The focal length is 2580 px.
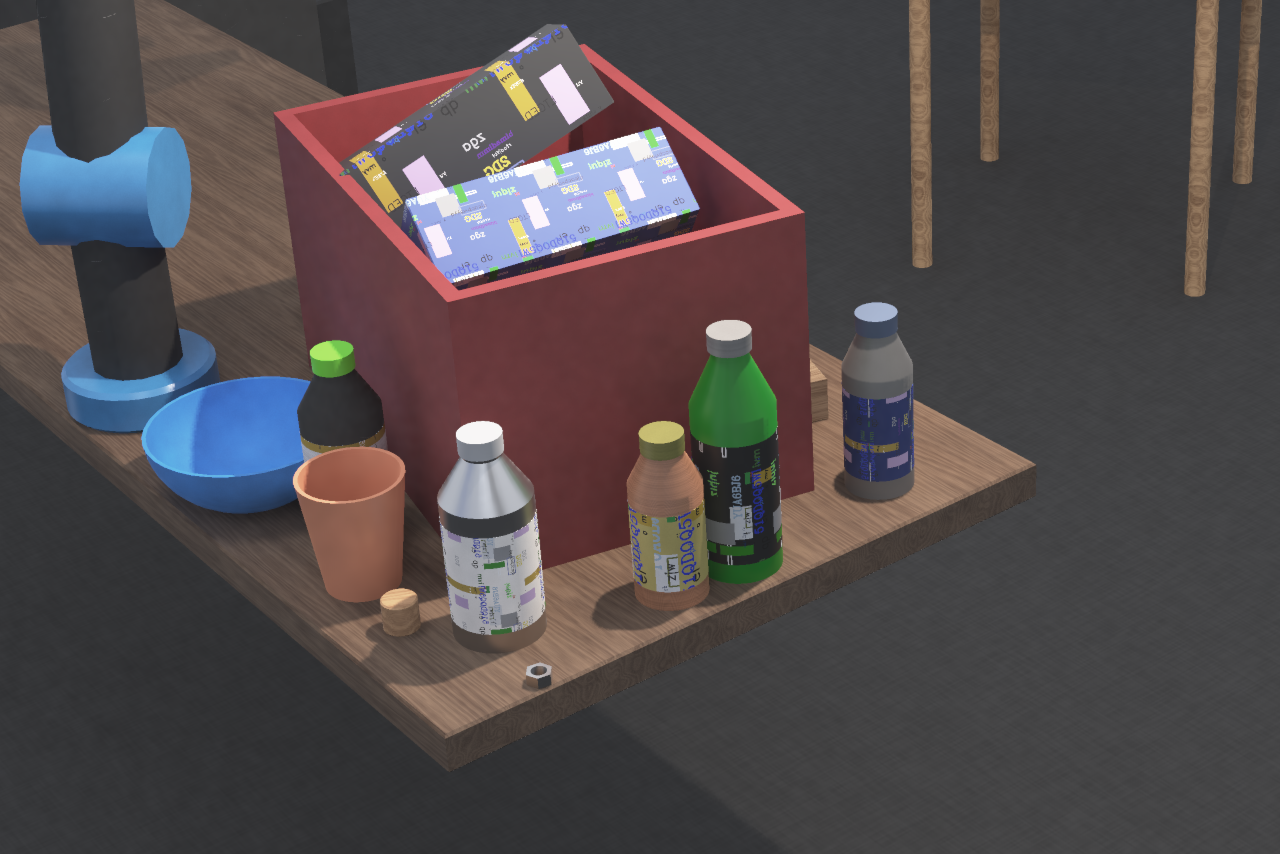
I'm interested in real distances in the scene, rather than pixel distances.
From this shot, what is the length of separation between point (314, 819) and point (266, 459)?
0.753 meters

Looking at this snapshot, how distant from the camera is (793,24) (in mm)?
4478

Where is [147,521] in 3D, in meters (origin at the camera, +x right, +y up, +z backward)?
(-0.598, -0.115, -3.133)

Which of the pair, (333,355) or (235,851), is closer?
(333,355)

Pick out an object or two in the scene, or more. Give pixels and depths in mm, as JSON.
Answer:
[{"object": "cylinder", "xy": [400, 612], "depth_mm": 1718}, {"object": "box", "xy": [483, 122], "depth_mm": 1876}]

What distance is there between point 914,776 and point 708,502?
3.079ft

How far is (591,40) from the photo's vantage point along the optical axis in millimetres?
4472

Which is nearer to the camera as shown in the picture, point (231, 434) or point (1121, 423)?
point (231, 434)

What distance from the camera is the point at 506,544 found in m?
1.666

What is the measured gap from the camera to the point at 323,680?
110.67 inches

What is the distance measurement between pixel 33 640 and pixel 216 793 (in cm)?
39.5

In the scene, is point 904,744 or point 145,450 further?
point 904,744

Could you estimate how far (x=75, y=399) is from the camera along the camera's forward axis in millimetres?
2004

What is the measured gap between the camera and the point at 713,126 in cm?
410.2

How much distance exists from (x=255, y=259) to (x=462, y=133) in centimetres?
45.0

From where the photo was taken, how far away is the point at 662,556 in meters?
1.715

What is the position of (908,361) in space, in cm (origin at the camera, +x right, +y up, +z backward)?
(18.8, 4.6, -181.0)

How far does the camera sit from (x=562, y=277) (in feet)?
5.565
